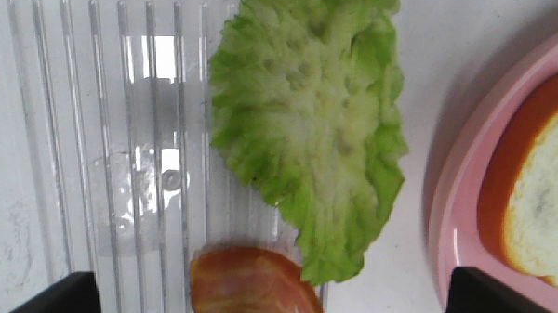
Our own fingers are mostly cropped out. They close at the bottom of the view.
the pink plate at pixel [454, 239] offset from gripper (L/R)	9.1 centimetres right
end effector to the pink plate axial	10.1 centimetres
